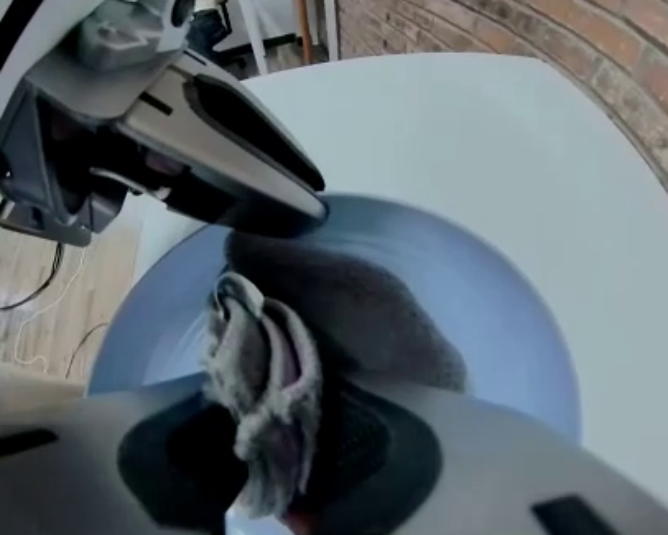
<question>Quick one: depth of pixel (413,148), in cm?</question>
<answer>20 centimeters</answer>
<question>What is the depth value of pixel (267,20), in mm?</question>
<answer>1542 millimeters</answer>
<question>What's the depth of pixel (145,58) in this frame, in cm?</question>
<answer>5 centimeters</answer>
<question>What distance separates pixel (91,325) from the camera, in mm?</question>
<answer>885 millimeters</answer>
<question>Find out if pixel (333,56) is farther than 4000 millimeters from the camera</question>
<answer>no</answer>
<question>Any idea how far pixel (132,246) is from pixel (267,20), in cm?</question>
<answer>224 centimeters</answer>
